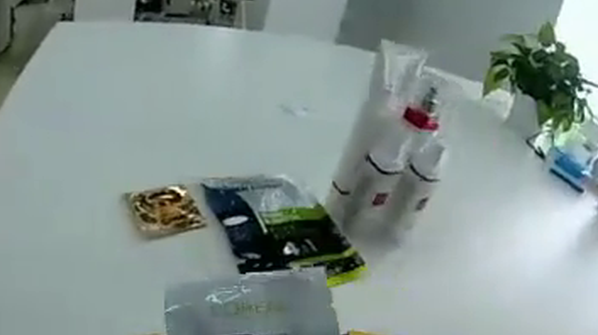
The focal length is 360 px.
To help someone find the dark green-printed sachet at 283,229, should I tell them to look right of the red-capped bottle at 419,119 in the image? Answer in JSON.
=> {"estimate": "no"}
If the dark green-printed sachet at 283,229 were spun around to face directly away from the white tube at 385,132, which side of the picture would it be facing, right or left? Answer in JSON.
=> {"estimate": "left"}
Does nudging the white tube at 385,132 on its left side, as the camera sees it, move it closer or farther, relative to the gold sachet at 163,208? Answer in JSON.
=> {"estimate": "farther"}
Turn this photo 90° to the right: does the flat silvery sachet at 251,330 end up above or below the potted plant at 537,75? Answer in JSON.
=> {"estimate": "above"}
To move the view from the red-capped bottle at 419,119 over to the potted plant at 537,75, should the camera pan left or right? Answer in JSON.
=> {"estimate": "right"}
